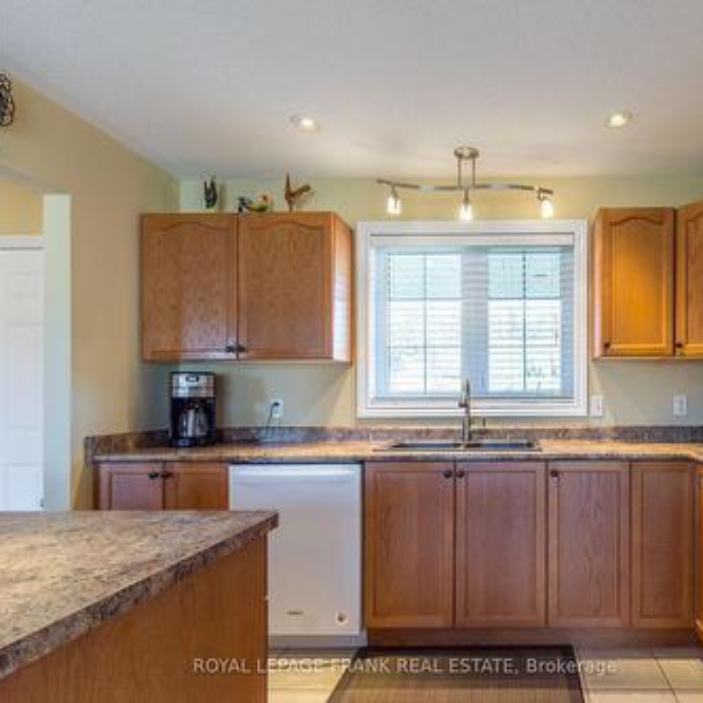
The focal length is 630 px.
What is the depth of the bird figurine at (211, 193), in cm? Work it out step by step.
Opposite edges: (211, 176), (211, 210)
True span ≈ 18.6 cm
Apparent span = 210 − 176 = 34 px
Distance from the camera = focal length × true span / apparent span = 630 × 18.6 / 34 = 344.6 cm
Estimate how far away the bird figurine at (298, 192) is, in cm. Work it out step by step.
Opposite edges: (288, 173), (288, 210)
True span ≈ 20.3 cm
Apparent span = 210 − 173 = 37 px
Distance from the camera = focal length × true span / apparent span = 630 × 20.3 / 37 = 345.6 cm
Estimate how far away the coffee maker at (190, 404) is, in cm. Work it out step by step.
Opposite edges: (193, 371), (192, 446)
True span ≈ 38.4 cm
Apparent span = √((193 − 192)² + (446 − 371)²) = 75 px
Distance from the camera = focal length × true span / apparent span = 630 × 38.4 / 75 = 322.6 cm
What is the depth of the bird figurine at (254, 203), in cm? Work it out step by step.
Opposite edges: (237, 203), (272, 203)
True span ≈ 19.2 cm
Apparent span = 272 − 237 = 35 px
Distance from the camera = focal length × true span / apparent span = 630 × 19.2 / 35 = 345.6 cm
